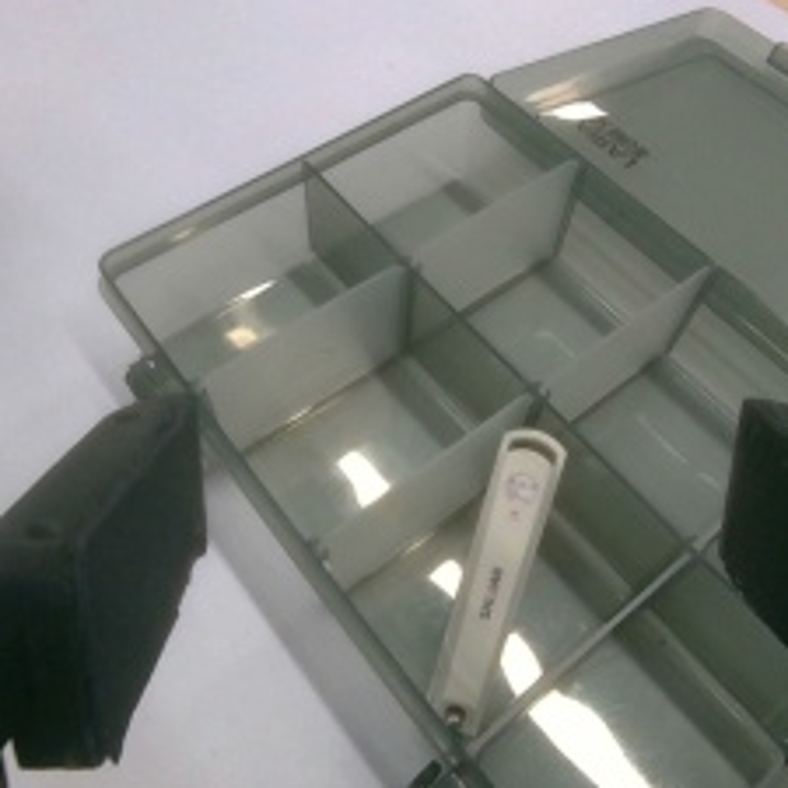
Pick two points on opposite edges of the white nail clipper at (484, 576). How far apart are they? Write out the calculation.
Real span ~ 1.2 cm
Endpoints: (466, 571), (519, 587)
Span in pixels = sqrt((519 - 466)**2 + (587 - 571)**2) = 55 px
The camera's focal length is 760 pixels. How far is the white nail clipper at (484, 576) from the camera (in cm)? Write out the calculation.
Distance from the camera = focal length * real span / span in pixels = 760 * 1.2 / 55 = 16.6 cm
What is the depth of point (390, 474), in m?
0.21
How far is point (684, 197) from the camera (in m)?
0.26
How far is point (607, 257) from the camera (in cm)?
25.0
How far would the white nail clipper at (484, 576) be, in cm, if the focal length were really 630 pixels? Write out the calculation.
Distance from the camera = focal length * real span / span in pixels = 630 * 1.2 / 55 = 13.7 cm
